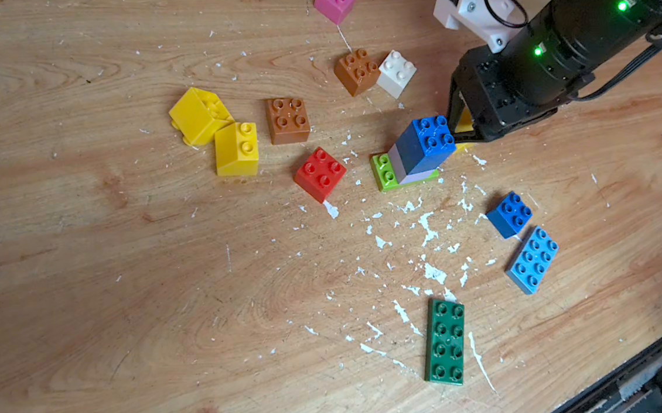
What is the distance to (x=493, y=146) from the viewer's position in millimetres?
420

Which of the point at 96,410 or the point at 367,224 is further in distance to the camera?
the point at 367,224

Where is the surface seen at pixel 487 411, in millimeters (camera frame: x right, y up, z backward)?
(136, -166, -324)

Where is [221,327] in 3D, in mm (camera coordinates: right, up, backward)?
(-79, -84, -301)

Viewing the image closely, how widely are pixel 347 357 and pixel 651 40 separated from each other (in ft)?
0.96

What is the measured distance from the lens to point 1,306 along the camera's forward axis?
0.28 metres

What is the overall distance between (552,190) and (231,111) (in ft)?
1.14

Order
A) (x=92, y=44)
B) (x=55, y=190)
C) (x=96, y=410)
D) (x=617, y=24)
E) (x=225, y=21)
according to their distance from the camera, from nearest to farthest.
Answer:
(x=617, y=24) → (x=96, y=410) → (x=55, y=190) → (x=92, y=44) → (x=225, y=21)

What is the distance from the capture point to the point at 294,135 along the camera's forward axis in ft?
1.15

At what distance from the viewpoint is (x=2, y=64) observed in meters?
0.33

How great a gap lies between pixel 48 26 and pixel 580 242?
534mm

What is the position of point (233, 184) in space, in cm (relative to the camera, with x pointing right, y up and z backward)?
(-7.9, 1.7, -33.8)

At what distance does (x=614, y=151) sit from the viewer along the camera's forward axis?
1.532 ft

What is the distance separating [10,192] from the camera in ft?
0.98

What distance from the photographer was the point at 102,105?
33.3 centimetres

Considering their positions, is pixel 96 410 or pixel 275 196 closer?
pixel 96 410

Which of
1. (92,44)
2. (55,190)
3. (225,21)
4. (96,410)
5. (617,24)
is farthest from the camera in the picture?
(225,21)

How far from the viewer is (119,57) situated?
1.148ft

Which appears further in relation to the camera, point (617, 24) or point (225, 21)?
point (225, 21)

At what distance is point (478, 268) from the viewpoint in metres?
0.37

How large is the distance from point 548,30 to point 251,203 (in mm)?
258

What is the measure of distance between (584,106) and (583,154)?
0.231 feet

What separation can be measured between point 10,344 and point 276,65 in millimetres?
282
